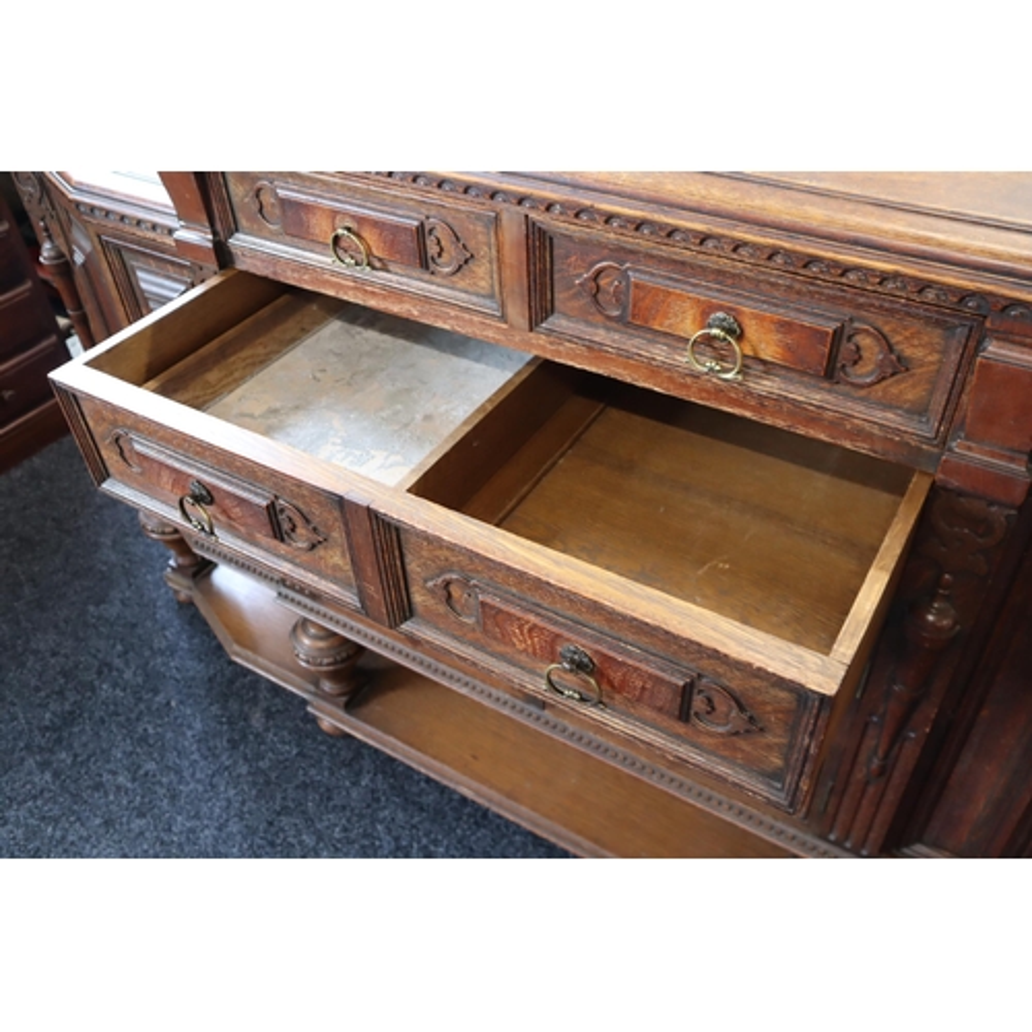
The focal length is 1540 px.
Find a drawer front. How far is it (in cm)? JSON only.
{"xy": [756, 329], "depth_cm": 152.4}
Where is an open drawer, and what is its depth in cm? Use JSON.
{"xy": [512, 514], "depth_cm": 180.8}
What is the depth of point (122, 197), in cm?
207.9
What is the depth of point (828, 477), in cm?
184.9
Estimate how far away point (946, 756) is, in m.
1.787
